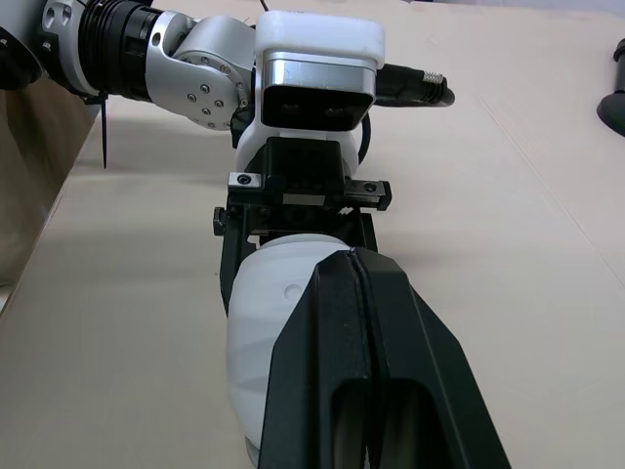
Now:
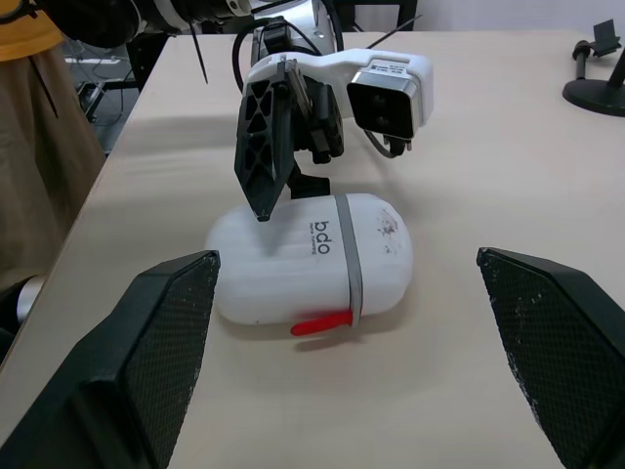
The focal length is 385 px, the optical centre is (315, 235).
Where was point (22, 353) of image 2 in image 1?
out of view
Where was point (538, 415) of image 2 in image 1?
on the gripper
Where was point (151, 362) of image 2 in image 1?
on the gripper
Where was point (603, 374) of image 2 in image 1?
on the gripper
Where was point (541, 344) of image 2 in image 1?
on the gripper
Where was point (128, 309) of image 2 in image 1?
on the gripper
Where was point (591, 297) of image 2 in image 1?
on the gripper
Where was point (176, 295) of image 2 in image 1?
on the gripper
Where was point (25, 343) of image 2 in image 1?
out of view
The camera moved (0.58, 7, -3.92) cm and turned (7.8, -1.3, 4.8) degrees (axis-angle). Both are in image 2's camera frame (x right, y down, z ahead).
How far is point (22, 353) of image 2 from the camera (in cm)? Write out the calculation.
Same point in image 1: out of view, so can't triangulate
Depth: about 19.3 cm
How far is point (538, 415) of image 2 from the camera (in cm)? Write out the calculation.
Same point in image 1: it moves with the camera, so can't triangulate
Depth: about 7.7 cm
